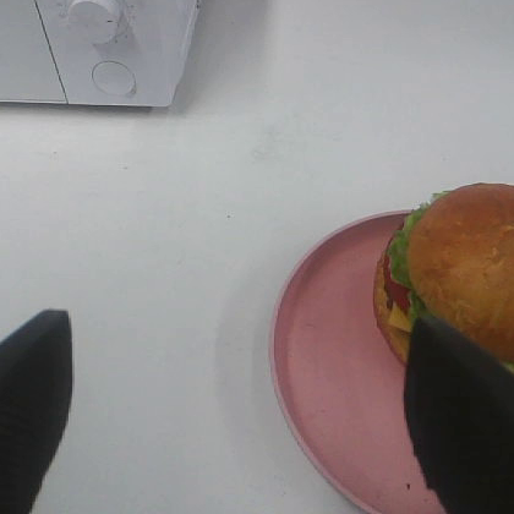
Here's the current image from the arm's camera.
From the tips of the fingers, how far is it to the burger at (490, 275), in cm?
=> 22.4 centimetres
